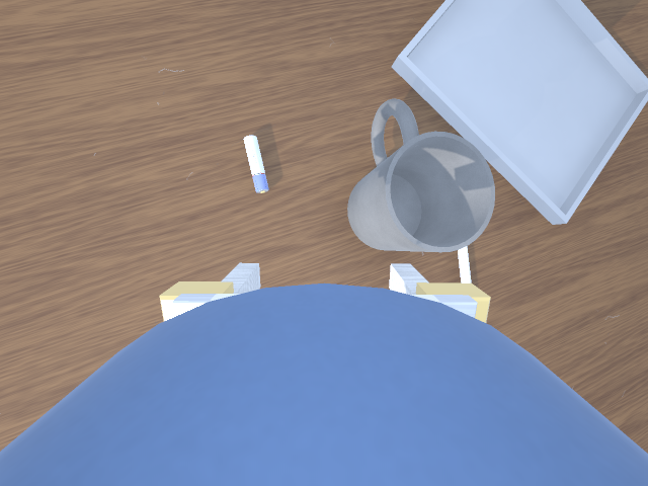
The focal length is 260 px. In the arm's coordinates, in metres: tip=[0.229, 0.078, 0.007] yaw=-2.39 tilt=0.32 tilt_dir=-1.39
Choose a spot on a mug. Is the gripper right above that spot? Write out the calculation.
Mug: at (422, 189)
Going straight down, the gripper lands at: (306, 263)
Offset right in the image ≈ 0.100 m
Offset up in the image ≈ 0.064 m
Image right, in the arm's axes = (cos(yaw), sin(yaw)) = (cos(-2.39), sin(-2.39)) = (-0.731, -0.683)
Image up, in the arm's axes = (-sin(yaw), cos(yaw)) = (0.683, -0.731)
Move = offset right * image right + offset up * image up = 0.100 * (-0.731, -0.683) + 0.064 * (0.683, -0.731) = (-0.029, -0.115) m
New position = tip + move = (0.229, 0.078) + (-0.029, -0.115) = (0.200, -0.037) m
Length of the move = sqrt((-0.029)^2 + (-0.115)^2) = 0.119 m
Lined up (within 0.02 m)? 0.119 >= 0.02, so no
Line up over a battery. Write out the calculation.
Battery: at (256, 164)
Going straight down, the gripper lands at: (306, 263)
Offset right in the image ≈ -0.041 m
Offset up in the image ≈ 0.079 m
Image right, in the arm's axes = (cos(yaw), sin(yaw)) = (cos(-2.39), sin(-2.39)) = (-0.731, -0.683)
Image up, in the arm's axes = (-sin(yaw), cos(yaw)) = (0.683, -0.731)
Move = offset right * image right + offset up * image up = -0.041 * (-0.731, -0.683) + 0.079 * (0.683, -0.731) = (0.084, -0.030) m
New position = tip + move = (0.229, 0.078) + (0.084, -0.030) = (0.313, 0.048) m
Length of the move = sqrt(0.084^2 + (-0.030)^2) = 0.089 m
Lined up before the move (within 0.02 m)? 0.089 >= 0.02, so no
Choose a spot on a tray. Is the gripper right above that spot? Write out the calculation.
Tray: at (529, 91)
Going straight down, the gripper lands at: (306, 263)
Offset right in the image ≈ 0.221 m
Offset up in the image ≈ 0.171 m
Image right, in the arm's axes = (cos(yaw), sin(yaw)) = (cos(-2.39), sin(-2.39)) = (-0.731, -0.683)
Image up, in the arm's axes = (-sin(yaw), cos(yaw)) = (0.683, -0.731)
Move = offset right * image right + offset up * image up = 0.221 * (-0.731, -0.683) + 0.171 * (0.683, -0.731) = (-0.045, -0.276) m
New position = tip + move = (0.229, 0.078) + (-0.045, -0.276) = (0.184, -0.198) m
Length of the move = sqrt((-0.045)^2 + (-0.276)^2) = 0.280 m
Lined up (within 0.02 m)? 0.280 >= 0.02, so no
